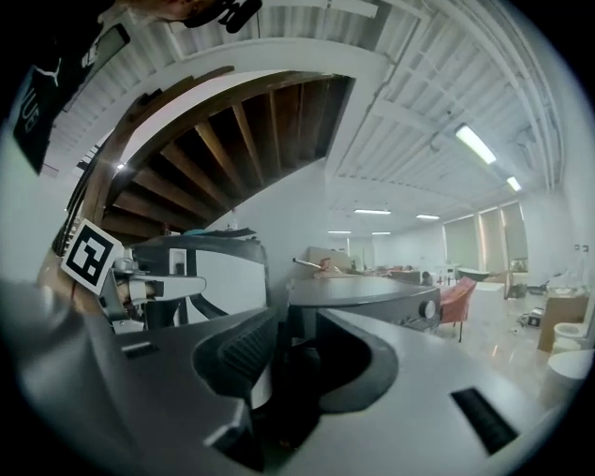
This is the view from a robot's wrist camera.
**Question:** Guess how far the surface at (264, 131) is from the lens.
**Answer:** Somewhere near 1.08 metres.

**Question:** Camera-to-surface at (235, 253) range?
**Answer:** Approximately 0.54 metres.

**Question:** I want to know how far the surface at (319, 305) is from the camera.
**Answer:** 0.37 metres from the camera.

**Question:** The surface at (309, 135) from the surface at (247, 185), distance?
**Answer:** It comes to 1.00 metres.

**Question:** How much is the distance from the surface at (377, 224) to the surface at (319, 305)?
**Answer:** approx 4.96 metres

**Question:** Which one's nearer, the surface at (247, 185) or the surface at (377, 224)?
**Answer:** Looks like the surface at (247, 185).

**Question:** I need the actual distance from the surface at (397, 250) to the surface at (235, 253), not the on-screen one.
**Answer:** Just about 5.46 metres.

